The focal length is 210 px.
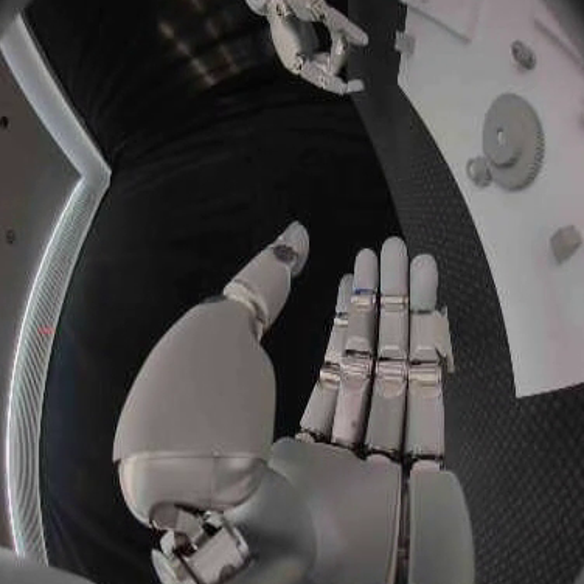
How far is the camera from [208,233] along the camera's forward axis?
0.85 m

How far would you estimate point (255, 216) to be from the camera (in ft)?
2.71

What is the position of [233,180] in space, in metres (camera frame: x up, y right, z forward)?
(0.430, -0.275, 0.948)

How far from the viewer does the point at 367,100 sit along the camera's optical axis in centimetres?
45.5

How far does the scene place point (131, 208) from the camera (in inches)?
41.89

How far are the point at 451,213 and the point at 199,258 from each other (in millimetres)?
825

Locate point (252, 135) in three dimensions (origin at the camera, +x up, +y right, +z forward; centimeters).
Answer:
(69.9, -21.5, 105.8)

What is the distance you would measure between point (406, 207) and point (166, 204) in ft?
3.69

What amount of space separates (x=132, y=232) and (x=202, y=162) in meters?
0.51

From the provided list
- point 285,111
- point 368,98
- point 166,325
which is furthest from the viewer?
point 285,111

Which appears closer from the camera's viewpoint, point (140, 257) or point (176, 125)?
point (140, 257)

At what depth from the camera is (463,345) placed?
201 mm

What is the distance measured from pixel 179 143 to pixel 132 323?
1.05 metres

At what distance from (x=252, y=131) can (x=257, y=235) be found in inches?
25.23

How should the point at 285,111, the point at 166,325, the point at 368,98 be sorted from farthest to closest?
the point at 285,111 > the point at 166,325 > the point at 368,98

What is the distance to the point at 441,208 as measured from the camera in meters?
0.23

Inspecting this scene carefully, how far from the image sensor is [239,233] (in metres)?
0.81

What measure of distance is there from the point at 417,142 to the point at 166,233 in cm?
101.9

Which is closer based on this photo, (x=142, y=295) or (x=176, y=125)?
(x=142, y=295)

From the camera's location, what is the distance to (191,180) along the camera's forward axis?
1.03 metres

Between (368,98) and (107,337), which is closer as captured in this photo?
(368,98)

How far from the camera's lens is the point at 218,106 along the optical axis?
1.26 m

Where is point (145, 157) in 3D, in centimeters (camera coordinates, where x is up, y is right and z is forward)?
(84.7, -110.0, 127.2)
